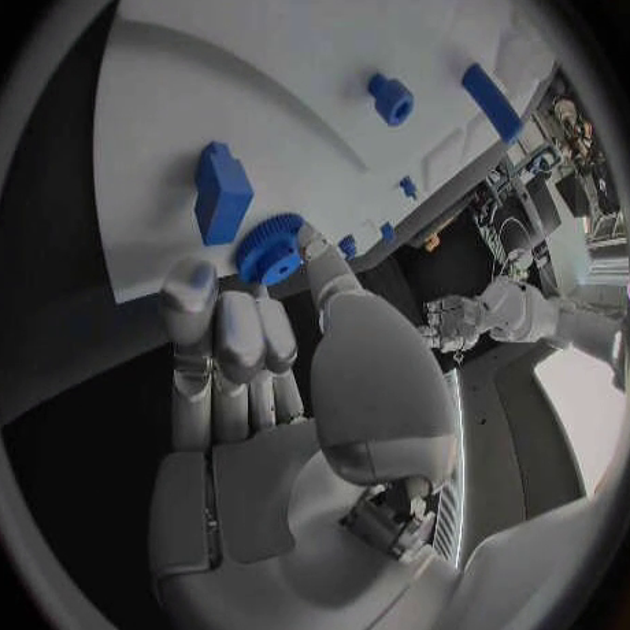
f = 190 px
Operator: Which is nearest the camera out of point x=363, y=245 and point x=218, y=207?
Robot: point x=218, y=207
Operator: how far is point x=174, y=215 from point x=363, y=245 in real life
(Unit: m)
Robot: 0.296
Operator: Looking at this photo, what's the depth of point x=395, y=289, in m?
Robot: 2.138
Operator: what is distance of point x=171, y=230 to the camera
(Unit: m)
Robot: 0.072
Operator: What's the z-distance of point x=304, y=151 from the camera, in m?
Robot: 0.082
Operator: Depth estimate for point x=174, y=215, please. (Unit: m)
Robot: 0.067
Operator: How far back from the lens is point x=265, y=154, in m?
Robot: 0.072
